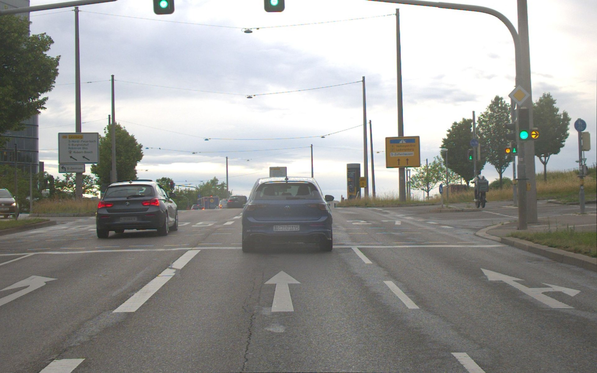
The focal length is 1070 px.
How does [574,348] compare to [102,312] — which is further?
[102,312]

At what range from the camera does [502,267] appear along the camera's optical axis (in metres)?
17.1

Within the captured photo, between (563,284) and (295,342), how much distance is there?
20.0 feet

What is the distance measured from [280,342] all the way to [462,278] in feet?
20.8

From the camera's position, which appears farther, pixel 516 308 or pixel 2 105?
pixel 2 105

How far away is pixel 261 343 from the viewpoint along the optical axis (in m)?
9.70

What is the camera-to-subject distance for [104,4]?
27.3 metres

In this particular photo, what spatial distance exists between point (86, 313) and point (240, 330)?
2.33 metres

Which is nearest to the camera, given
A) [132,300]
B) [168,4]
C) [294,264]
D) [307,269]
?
[132,300]

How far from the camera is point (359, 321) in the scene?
11080 mm

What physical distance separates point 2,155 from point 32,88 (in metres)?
2.34

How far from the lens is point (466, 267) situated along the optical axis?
17232 mm

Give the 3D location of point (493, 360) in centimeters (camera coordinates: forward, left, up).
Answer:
(875, -162, -145)

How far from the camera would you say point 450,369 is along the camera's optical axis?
8.28 metres

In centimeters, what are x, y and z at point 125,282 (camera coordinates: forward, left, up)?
(1543, 247, -143)

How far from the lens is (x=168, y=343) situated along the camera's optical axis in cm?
966

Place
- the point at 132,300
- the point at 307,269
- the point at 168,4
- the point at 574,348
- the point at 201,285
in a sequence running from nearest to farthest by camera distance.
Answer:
the point at 574,348 → the point at 132,300 → the point at 201,285 → the point at 307,269 → the point at 168,4

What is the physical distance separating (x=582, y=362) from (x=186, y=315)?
4.54 meters

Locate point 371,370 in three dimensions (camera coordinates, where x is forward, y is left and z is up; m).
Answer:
(8.30, -0.58, -1.46)

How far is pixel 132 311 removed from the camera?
11751 mm

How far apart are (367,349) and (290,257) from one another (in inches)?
404

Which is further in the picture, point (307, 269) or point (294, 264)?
point (294, 264)

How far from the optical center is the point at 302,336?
1000 cm
